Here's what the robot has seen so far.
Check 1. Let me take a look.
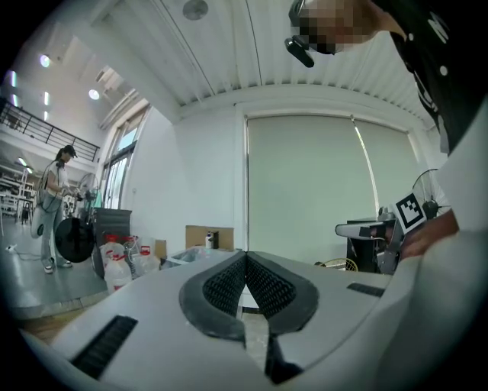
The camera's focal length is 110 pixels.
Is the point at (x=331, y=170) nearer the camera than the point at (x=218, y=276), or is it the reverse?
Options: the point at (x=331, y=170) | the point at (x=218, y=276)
the point at (x=218, y=276)
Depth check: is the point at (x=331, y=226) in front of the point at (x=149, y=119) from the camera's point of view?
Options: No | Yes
Yes
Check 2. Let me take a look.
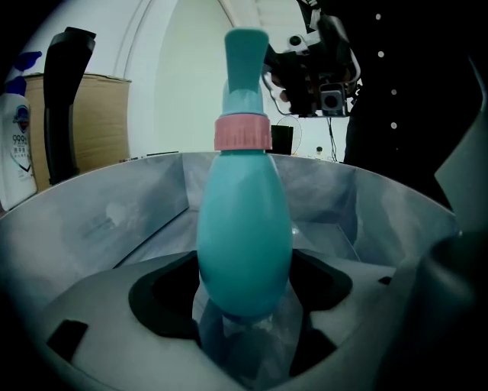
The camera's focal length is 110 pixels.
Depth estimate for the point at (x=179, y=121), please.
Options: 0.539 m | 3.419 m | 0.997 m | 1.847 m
0.539 m
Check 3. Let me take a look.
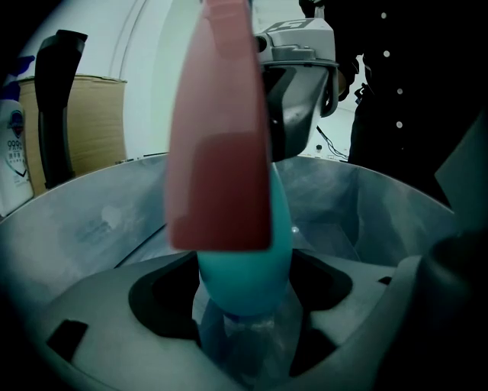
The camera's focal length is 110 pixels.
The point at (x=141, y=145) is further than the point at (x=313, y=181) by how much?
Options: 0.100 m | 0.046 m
0.046 m
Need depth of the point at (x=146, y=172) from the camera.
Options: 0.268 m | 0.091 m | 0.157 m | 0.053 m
0.157 m
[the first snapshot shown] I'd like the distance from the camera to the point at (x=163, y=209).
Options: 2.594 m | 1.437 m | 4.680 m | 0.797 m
1.437 m
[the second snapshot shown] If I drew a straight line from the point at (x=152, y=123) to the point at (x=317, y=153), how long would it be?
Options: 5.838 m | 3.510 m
3.510 m
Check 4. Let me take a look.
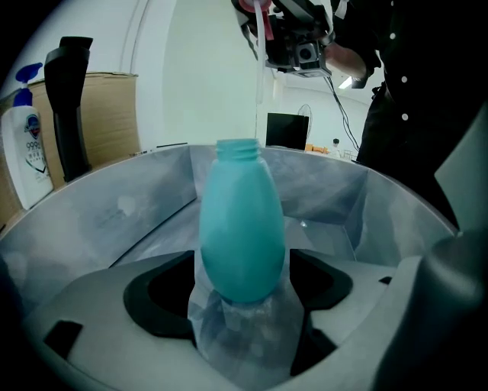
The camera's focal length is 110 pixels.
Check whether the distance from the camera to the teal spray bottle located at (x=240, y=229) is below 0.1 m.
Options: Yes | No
Yes
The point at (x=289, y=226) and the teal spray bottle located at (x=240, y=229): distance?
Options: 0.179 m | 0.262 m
0.179 m
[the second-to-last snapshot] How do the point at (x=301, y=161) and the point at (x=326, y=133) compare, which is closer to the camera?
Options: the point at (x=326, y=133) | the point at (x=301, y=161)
the point at (x=301, y=161)
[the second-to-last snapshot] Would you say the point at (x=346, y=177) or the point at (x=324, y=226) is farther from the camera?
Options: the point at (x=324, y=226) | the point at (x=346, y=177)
the point at (x=324, y=226)
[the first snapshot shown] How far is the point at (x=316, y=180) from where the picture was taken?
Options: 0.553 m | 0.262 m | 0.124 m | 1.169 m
1.169 m
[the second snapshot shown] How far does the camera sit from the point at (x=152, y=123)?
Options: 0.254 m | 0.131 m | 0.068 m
0.254 m
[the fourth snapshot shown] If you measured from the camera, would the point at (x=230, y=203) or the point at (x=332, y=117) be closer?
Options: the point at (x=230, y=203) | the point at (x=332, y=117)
the point at (x=230, y=203)
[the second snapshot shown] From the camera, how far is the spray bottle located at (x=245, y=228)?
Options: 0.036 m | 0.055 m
0.055 m
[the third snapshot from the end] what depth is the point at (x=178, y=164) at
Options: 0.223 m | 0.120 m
0.223 m
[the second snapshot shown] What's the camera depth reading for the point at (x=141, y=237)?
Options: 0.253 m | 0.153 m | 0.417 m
0.153 m
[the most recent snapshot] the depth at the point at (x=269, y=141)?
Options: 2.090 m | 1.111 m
1.111 m
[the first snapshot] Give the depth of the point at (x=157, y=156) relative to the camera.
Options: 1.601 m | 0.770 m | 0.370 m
1.601 m
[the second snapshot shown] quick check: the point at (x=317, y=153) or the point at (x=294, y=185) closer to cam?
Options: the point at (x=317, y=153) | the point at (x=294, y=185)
the point at (x=294, y=185)
